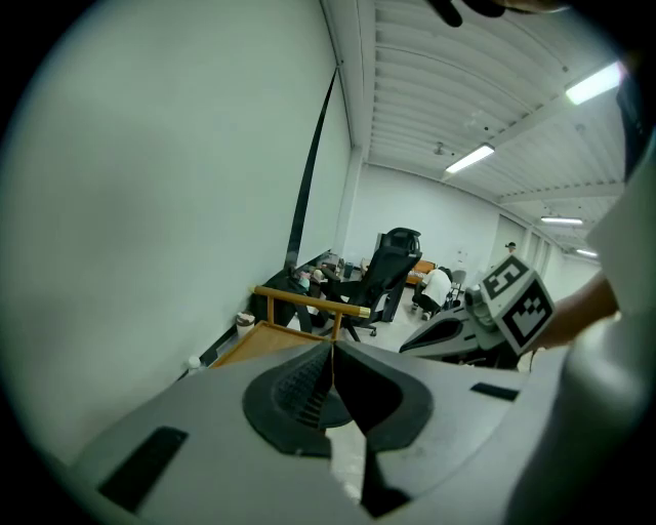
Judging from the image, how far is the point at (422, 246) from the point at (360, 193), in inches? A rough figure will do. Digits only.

81

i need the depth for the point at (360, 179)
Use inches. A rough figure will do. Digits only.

138

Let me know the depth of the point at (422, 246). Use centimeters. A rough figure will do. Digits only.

353

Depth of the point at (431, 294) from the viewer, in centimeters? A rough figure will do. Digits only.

188

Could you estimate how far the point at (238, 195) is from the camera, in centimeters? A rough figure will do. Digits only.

53

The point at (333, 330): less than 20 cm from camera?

No.

